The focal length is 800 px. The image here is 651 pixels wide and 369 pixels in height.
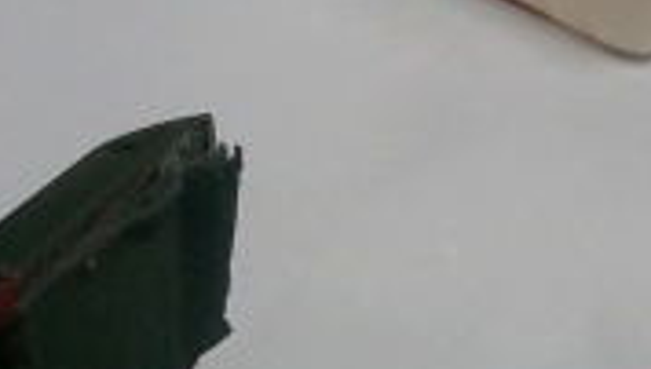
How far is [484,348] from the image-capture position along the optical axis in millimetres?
223

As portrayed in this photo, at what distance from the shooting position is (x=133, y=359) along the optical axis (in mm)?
83

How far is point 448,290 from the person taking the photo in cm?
23.9

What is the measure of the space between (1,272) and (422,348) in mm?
165

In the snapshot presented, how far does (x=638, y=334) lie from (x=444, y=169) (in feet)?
0.29

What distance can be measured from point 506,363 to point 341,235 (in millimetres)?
65

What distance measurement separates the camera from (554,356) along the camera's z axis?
0.730ft

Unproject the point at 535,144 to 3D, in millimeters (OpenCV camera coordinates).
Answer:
(82, -15, 301)

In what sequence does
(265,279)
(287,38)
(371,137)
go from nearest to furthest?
(265,279)
(371,137)
(287,38)

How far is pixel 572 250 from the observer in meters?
0.26

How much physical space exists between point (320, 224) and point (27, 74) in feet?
0.39

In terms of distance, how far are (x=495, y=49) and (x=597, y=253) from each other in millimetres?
130

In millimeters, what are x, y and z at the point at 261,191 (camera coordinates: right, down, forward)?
(-19, 2, 265)

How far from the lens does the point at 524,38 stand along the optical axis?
1.200 feet

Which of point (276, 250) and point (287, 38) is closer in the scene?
point (276, 250)

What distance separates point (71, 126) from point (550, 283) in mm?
163

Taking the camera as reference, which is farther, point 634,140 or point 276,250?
point 634,140

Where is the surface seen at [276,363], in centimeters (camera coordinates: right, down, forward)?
(-1.1, 4.6, 21.5)

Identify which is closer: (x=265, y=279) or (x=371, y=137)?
(x=265, y=279)

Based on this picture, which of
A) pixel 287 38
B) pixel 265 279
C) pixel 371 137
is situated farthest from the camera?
pixel 287 38

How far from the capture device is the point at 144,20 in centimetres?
33.7

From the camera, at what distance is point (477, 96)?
32.2 centimetres

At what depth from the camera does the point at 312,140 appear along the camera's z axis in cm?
28.9
